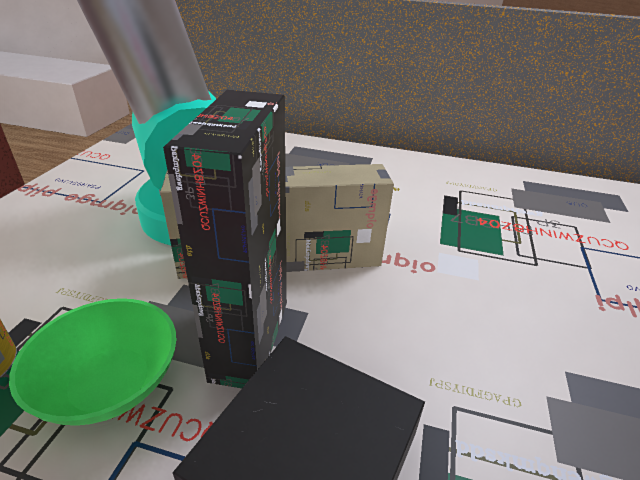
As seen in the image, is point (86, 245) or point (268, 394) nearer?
point (268, 394)

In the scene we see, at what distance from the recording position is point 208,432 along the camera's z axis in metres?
0.236

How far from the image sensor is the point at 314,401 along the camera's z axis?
0.833 ft

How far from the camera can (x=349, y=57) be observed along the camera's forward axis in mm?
613

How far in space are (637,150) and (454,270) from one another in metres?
0.369

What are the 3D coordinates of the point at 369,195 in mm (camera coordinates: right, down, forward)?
(42, -37, 366)

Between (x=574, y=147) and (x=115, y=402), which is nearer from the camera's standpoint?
(x=115, y=402)

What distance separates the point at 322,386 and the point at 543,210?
0.381 meters

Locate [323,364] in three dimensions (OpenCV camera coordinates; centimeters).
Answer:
(0.2, 7.9, 27.5)

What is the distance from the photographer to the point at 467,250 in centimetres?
44.2

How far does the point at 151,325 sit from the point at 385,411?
17.8cm

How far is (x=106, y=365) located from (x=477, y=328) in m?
0.284

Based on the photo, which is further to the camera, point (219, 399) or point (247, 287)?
point (219, 399)

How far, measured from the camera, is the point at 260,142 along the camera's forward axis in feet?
0.740

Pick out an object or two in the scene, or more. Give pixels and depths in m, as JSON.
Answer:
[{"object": "box", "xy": [233, 228], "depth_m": 0.221}]

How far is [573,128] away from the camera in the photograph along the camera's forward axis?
58.7 centimetres

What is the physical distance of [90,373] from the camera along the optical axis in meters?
0.302

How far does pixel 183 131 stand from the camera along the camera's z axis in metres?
0.214
